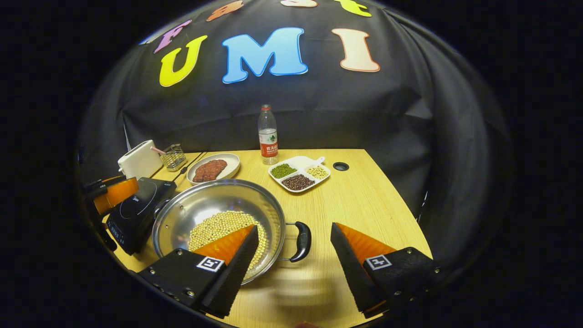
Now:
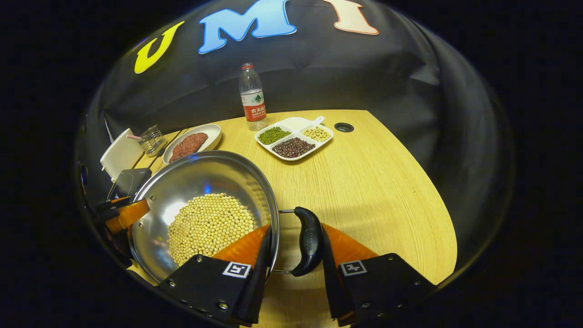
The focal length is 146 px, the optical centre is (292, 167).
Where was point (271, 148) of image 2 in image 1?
[281, 181]
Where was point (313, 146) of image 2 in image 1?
[313, 182]
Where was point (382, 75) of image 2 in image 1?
[379, 116]
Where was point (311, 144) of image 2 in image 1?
[312, 180]
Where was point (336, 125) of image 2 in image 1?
[334, 164]
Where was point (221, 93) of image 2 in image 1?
[240, 127]
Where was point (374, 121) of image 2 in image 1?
[368, 160]
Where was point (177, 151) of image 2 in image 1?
[200, 172]
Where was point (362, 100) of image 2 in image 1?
[360, 139]
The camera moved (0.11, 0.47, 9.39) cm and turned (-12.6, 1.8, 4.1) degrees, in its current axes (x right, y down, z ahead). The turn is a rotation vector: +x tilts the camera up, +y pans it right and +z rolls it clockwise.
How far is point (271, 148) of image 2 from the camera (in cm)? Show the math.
In image 1: (281, 181)
Lens distortion: small
Corrected for the turn = (281, 181) rotated by (12.6, -1.8, -4.1) degrees = (276, 150)
Parallax in x = 276 - 271 = 5 px, too small to triangulate
Depth by eye ~ 31.2 cm
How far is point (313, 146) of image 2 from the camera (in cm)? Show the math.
In image 1: (313, 182)
Lens distortion: small
Corrected for the turn = (313, 182) rotated by (12.6, -1.8, -4.1) degrees = (308, 148)
Parallax in x = 308 - 313 = -5 px, too small to triangulate
Depth by eye ~ 30.5 cm
